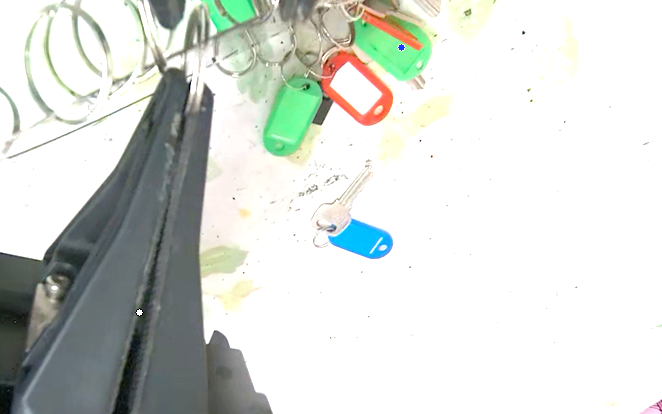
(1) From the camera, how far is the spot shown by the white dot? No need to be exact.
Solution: 10 centimetres from the camera.
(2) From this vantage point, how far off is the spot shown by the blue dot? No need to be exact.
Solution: It's roughly 24 centimetres from the lens.
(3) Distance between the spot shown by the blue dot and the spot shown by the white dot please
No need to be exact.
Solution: Somewhere around 19 centimetres.
